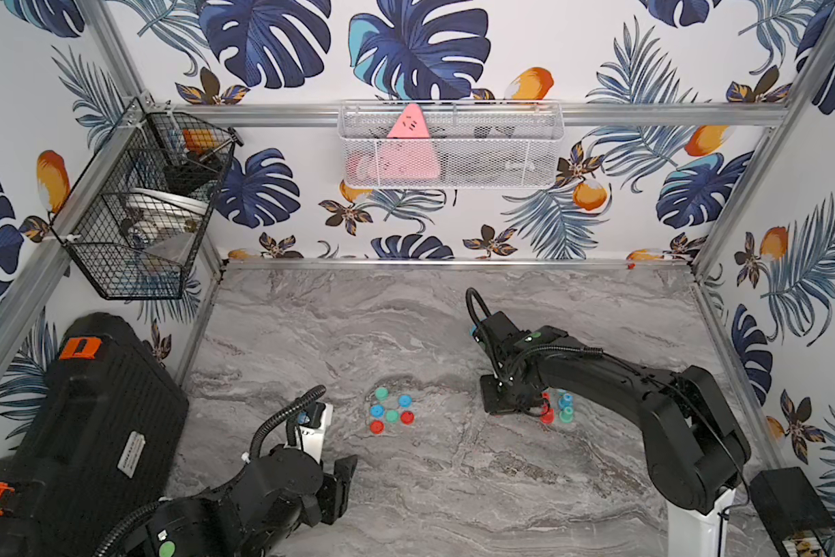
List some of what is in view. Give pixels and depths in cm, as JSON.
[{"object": "black wire basket", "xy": [136, 227], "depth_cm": 84.5}, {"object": "black plastic tool case", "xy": [102, 447], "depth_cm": 72.9}, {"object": "black power supply box", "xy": [799, 551], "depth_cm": 81.3}]
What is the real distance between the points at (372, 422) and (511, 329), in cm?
35.2
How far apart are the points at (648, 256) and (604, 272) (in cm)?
14.6
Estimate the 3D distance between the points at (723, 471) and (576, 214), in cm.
75.9
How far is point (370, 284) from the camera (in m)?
1.205
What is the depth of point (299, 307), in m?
1.156
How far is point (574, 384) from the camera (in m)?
0.642
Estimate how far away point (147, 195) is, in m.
0.793
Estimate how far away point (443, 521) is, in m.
0.864
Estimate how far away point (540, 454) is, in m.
0.940
